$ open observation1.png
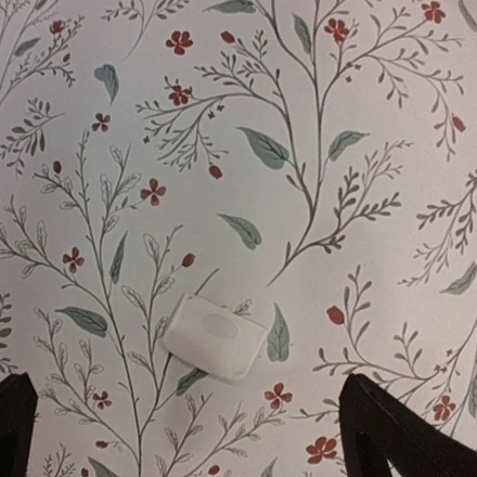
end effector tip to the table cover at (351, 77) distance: 18.5 cm.
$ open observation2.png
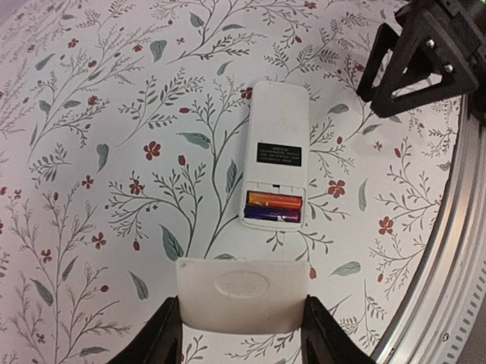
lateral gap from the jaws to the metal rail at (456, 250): Right 24.1 cm.
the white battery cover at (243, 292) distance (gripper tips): 1.4 cm.
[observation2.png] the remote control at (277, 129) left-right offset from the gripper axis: Right 3.1 cm.
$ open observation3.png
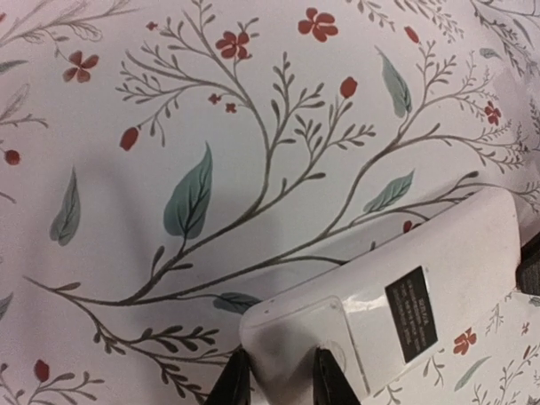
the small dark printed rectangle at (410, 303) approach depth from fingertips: 1.4 cm.
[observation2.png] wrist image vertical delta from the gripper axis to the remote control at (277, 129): Up 3.3 cm.
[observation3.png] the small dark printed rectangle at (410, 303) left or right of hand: Right.
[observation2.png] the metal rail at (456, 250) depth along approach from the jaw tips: 9.9 cm.
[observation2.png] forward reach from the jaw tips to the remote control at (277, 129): 15.5 cm.
